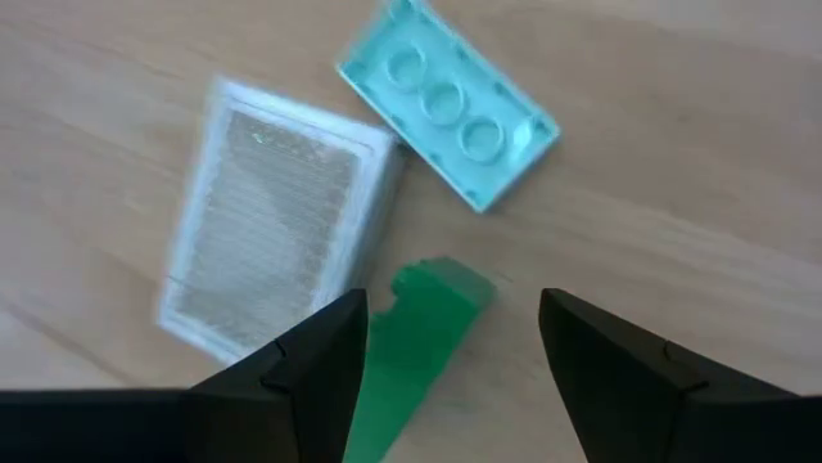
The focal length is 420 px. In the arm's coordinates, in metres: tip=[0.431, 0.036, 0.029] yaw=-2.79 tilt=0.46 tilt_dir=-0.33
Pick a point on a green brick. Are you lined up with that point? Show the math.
Green brick: at (418, 337)
Going straight down, the gripper lands at: (452, 303)
Error right in the image ~ -0.008 m
Error up in the image ~ -0.009 m
Image right, in the arm's axes = (cos(yaw), sin(yaw)) = (cos(-2.79), sin(-2.79)) = (-0.939, -0.344)
Image up, in the arm's axes = (-sin(yaw), cos(yaw)) = (0.344, -0.939)
Move = error right * image right + error up * image up = -0.008 * (-0.939, -0.344) + (-0.009) * (0.344, -0.939) = (0.004, 0.011) m
New position = tip + move = (0.431, 0.036) + (0.004, 0.011) = (0.435, 0.047) m
Distance to move = sqrt(0.004**2 + 0.011**2) = 0.012 m
Lined up (within 0.02 m)? 0.012 < 0.02, so yes
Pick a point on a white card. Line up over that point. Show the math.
White card: at (276, 232)
Going straight down, the gripper lands at: (452, 303)
Error right in the image ~ -0.062 m
Error up in the image ~ 0.016 m
Image right, in the arm's axes = (cos(yaw), sin(yaw)) = (cos(-2.79), sin(-2.79)) = (-0.939, -0.344)
Image up, in the arm's axes = (-sin(yaw), cos(yaw)) = (0.344, -0.939)
Move = error right * image right + error up * image up = -0.062 * (-0.939, -0.344) + 0.016 * (0.344, -0.939) = (0.064, 0.006) m
New position = tip + move = (0.431, 0.036) + (0.064, 0.006) = (0.495, 0.042) m
Distance to move = sqrt(0.064**2 + 0.006**2) = 0.064 m
Lined up already (within 0.02 m)? 0.064 >= 0.02, so no
